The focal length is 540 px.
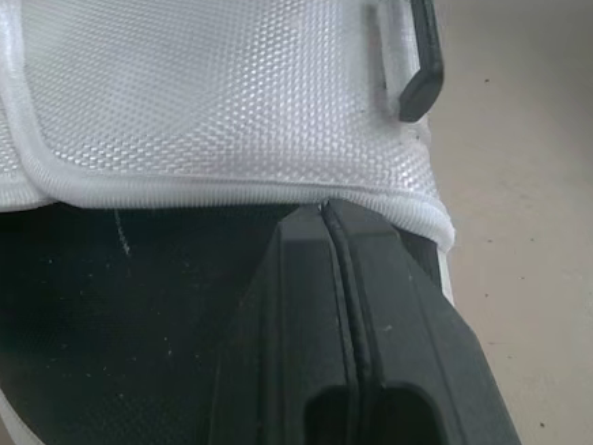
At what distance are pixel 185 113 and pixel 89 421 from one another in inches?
2.34

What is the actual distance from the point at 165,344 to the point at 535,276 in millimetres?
109

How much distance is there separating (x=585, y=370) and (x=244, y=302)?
10.6cm

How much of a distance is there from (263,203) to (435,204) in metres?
0.034

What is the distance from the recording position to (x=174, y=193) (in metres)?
0.100

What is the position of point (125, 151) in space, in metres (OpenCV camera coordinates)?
(-0.033, -0.014, 0.102)

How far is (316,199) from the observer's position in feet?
0.323

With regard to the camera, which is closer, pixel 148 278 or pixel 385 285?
pixel 385 285

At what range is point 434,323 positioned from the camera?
0.214 feet

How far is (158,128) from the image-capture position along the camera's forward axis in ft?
0.337

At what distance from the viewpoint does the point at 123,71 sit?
11.2cm

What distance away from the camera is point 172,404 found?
9.2 cm

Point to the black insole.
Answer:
(86, 351)

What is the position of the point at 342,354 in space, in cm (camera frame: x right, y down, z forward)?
(0.5, 1.5, 6.1)

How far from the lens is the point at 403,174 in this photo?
4.00 inches

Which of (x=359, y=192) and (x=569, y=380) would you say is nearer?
(x=359, y=192)

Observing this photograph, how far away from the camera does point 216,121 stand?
0.333ft
